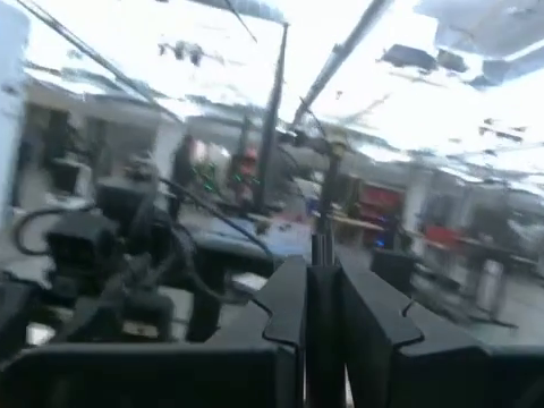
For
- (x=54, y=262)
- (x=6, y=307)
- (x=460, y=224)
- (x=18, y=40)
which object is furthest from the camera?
(x=460, y=224)

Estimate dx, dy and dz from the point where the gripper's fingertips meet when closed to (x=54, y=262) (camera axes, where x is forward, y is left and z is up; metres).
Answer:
(0.225, 0.209, -0.033)

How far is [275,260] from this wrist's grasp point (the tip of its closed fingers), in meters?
0.854

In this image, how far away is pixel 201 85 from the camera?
411.8 centimetres

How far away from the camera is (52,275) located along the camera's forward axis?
0.336 m

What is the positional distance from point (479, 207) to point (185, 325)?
438.9 centimetres

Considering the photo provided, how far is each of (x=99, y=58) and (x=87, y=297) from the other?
4.383 m

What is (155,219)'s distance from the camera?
0.426 meters

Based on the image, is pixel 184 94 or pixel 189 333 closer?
pixel 189 333

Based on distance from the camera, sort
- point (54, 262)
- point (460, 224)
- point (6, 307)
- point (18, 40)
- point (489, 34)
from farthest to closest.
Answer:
point (460, 224) → point (18, 40) → point (489, 34) → point (54, 262) → point (6, 307)

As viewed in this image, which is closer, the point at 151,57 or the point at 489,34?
the point at 489,34

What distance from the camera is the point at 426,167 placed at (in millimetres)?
4334

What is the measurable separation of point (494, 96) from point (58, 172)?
4954 mm

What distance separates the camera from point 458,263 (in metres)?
4.373

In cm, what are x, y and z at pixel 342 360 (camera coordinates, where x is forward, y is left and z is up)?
(8.8, -1.7, -3.8)

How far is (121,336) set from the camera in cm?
32.4

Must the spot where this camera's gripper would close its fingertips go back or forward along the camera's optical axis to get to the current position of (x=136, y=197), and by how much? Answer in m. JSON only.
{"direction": "forward", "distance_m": 0.270}

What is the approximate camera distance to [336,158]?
54.11 inches

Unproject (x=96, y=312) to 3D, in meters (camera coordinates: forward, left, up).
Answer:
(0.303, 0.143, -0.088)

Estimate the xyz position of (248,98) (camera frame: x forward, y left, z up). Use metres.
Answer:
(4.133, 0.256, 1.186)

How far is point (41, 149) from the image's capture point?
4.052 metres

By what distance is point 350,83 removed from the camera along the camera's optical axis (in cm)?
408.9

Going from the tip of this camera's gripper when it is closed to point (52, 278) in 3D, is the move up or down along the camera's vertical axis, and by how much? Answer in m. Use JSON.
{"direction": "down", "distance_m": 0.048}

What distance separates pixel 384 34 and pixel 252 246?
3.255 metres

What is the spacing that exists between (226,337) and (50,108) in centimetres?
474.0

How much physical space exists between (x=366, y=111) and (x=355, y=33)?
1.125 m

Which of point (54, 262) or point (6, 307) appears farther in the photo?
point (54, 262)
